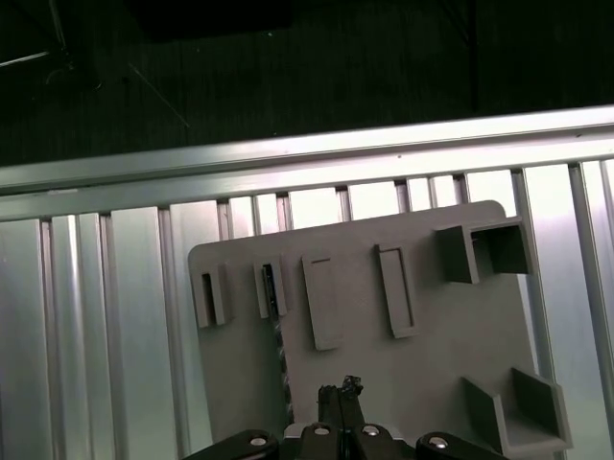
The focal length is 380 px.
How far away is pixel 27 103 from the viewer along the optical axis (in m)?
1.056

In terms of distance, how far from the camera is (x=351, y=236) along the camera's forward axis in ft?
0.799

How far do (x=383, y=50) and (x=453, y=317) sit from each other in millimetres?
1003

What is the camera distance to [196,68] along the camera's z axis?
3.461ft

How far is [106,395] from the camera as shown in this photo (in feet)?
0.798

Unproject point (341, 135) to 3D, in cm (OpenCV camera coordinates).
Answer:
(2.3, -6.6, 25.3)

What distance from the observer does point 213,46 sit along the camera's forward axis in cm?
106.0

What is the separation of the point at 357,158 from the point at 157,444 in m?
0.228

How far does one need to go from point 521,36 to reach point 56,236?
125.7 cm

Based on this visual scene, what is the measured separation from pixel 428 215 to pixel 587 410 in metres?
0.166

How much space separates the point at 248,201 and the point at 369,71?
934 mm

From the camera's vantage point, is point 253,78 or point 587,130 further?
point 253,78

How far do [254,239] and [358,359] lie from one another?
101 millimetres

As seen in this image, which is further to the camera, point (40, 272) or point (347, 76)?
point (347, 76)

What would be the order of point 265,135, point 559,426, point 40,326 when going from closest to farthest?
point 559,426 → point 40,326 → point 265,135

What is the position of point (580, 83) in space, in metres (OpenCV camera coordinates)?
(0.769, -0.422, 1.054)

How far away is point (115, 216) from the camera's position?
0.249 meters

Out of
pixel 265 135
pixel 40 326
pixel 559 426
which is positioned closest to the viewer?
pixel 559 426

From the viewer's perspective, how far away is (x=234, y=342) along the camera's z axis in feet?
0.787

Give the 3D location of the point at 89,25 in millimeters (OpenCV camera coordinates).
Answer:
(-618, -594, 1067)

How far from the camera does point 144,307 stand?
0.247 m

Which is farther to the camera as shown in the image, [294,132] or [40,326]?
[294,132]

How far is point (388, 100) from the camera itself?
3.430 ft
